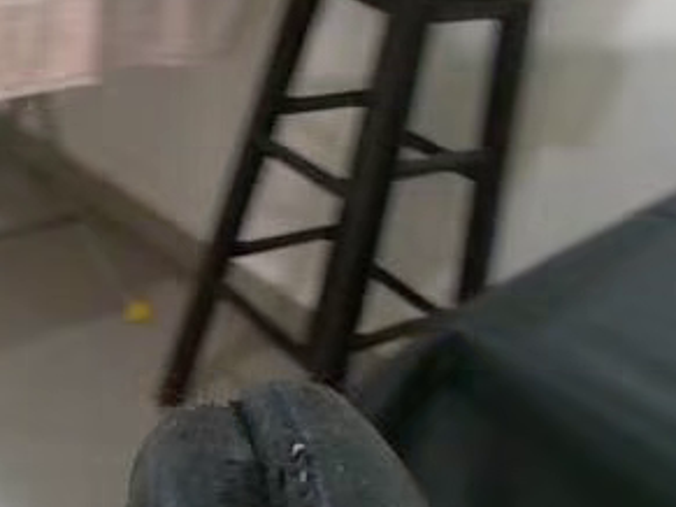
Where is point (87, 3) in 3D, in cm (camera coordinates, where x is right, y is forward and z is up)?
(-25.0, 93.8, 24.9)

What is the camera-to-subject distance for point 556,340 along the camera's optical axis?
11.83 inches

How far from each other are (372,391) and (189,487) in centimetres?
24.6

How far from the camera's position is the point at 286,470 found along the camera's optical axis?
0.074m

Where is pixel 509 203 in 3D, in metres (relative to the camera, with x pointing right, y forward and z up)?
(0.203, 1.198, 0.057)

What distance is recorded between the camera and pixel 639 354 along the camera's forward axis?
0.980ft

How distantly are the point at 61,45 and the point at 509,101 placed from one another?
46.8 centimetres

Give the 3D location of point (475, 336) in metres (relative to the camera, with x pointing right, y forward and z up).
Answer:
(0.042, 0.305, -0.026)

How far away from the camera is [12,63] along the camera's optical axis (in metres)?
0.896

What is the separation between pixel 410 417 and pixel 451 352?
0.027 m

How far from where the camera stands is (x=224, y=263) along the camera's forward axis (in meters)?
1.111

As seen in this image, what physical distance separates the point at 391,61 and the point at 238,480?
2.869 feet

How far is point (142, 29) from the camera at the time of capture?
3.306 feet

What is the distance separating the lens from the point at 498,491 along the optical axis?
0.307 metres

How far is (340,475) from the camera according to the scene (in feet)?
0.241

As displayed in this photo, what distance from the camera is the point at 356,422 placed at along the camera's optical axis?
0.281 ft

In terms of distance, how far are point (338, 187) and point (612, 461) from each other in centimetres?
73.0
